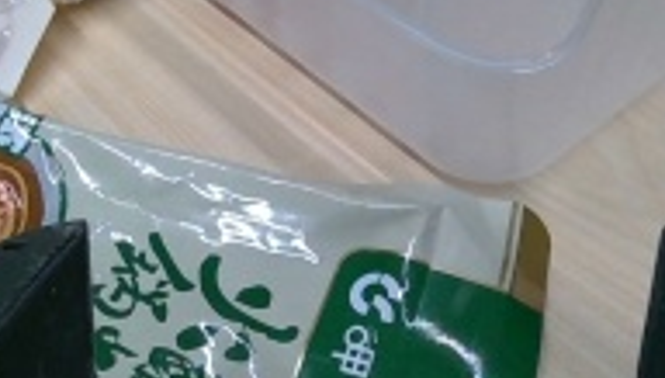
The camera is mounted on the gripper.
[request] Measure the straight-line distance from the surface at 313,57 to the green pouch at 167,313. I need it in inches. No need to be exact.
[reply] 4
